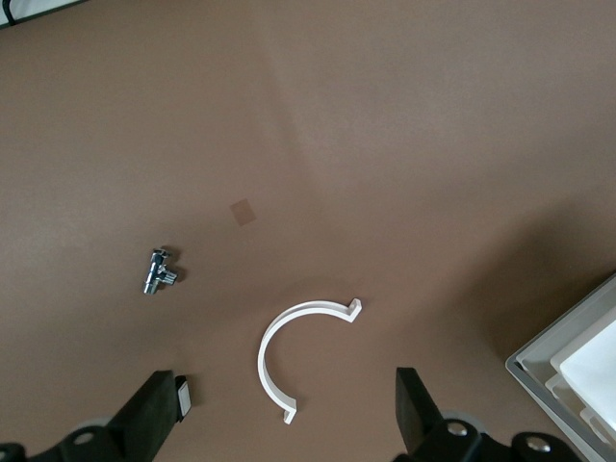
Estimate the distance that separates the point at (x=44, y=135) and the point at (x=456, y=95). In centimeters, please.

50.8

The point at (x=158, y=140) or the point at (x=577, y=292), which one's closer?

point at (x=158, y=140)

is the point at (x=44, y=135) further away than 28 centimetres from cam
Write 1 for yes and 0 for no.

1

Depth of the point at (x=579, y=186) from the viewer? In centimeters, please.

49.7

